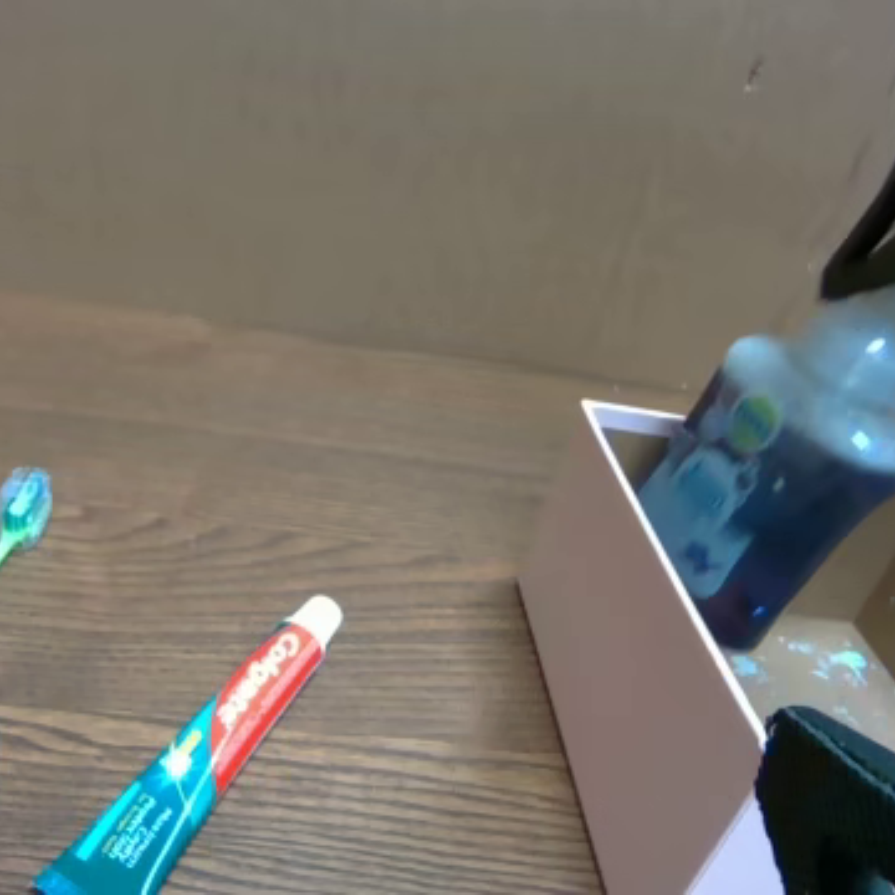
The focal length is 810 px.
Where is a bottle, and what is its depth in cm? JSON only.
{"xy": [794, 446], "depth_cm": 27.0}
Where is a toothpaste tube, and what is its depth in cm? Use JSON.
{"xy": [135, 844], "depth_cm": 24.0}
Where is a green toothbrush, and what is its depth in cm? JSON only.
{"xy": [18, 518], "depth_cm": 34.7}
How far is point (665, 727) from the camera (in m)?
0.238
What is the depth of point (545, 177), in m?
0.551
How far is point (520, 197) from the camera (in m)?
0.558
